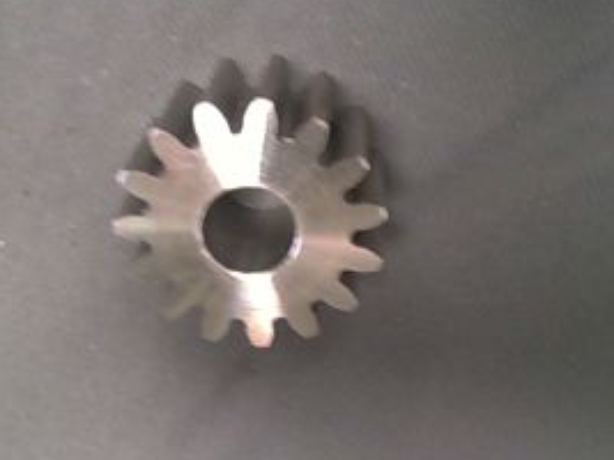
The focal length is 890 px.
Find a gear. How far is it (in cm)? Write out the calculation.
Position in the image: (254, 182)
Opposite edges: (156, 272), (366, 136)
Apparent span = sqrt((366 - 156)**2 + (272 - 136)**2) = 250 px
True span ~ 3.9 cm
Distance = focal length * true span / apparent span = 890 * 3.9 / 250 = 13.9 cm
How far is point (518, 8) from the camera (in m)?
0.142
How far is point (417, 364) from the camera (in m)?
0.175
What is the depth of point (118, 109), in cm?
15.3
